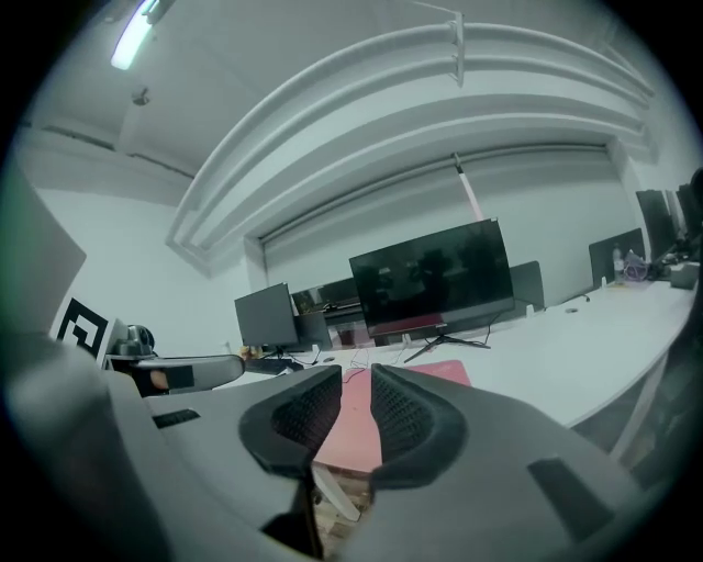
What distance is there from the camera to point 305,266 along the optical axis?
4.492ft

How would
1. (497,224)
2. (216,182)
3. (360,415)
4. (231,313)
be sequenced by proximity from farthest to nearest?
(231,313) → (216,182) → (497,224) → (360,415)

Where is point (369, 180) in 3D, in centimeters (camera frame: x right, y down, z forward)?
(10.7, -73.9, 108.9)

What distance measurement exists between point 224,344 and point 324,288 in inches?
38.19

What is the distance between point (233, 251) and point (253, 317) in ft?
2.847

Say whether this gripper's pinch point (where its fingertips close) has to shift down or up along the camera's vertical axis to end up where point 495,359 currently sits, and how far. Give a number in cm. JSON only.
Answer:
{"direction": "down", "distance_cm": 19.9}

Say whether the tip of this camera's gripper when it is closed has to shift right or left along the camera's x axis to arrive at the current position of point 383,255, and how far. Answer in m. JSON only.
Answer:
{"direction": "right", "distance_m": 0.128}

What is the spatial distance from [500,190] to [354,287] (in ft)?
4.115

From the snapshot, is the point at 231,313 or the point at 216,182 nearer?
the point at 216,182

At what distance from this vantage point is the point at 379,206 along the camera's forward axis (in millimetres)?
1125

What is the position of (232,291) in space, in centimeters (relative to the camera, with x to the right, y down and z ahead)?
(-124.9, 8.5, 148.3)

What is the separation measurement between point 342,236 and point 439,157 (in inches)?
35.61

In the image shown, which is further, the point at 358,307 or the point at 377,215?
the point at 358,307

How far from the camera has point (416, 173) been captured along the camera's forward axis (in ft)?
3.288

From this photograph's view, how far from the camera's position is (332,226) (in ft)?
4.174

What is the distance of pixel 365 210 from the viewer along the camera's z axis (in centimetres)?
116.8

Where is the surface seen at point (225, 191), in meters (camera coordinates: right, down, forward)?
(-1.027, -0.731, 1.036)

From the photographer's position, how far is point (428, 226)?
1.002 meters

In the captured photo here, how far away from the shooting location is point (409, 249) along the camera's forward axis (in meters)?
0.641

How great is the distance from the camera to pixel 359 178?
3.429 feet

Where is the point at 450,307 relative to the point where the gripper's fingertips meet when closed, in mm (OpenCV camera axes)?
(386, 45, 495)

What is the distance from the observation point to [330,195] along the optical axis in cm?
118.4

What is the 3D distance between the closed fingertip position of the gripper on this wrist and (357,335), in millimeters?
1272

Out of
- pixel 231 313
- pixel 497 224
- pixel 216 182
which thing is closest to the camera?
pixel 497 224

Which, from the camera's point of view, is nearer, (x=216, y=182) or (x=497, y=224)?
(x=497, y=224)

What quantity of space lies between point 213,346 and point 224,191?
5.876 ft

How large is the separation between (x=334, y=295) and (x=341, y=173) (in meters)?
0.918
